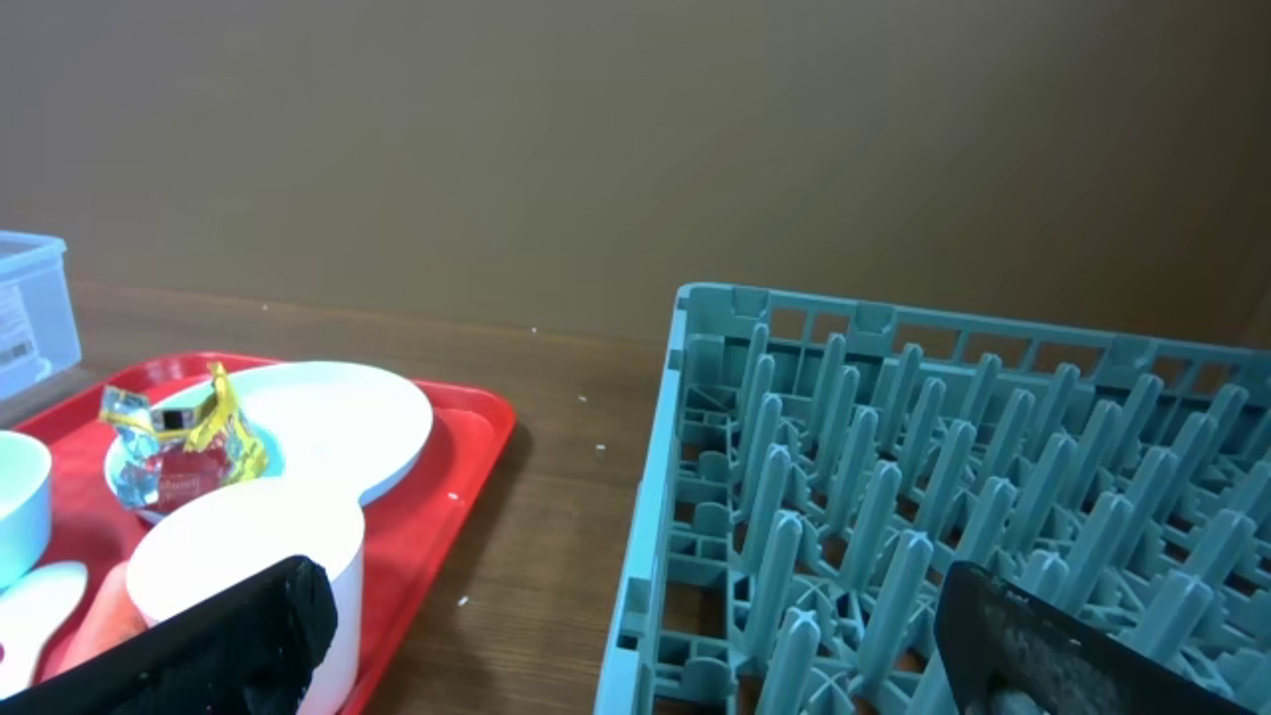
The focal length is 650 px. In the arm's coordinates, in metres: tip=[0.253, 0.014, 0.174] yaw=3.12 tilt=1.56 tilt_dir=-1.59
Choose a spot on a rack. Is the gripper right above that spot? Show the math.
Rack: pixel (954, 457)
Going straight down, the gripper lands: below the picture
Error right in the picture ≈ 0.189 m
Error up in the picture ≈ 0.230 m
Picture right, in the arm's axes = (cos(yaw), sin(yaw)) = (cos(3.12), sin(3.12)) = (-1.000, 0.022)
Picture up, in the arm's axes = (-sin(yaw), cos(yaw)) = (-0.022, -1.000)
Move = error right × picture right + error up × picture up = 0.189 × (-1.000, 0.022) + 0.230 × (-0.022, -1.000) = (-0.194, -0.226) m
Target = tip + move = (0.253, 0.014) + (-0.194, -0.226) = (0.059, -0.212) m
Length of the move = √((-0.194)² + (-0.226)²) = 0.298 m
Lined up (within 0.02 m)? 0.298 ≥ 0.02, so no
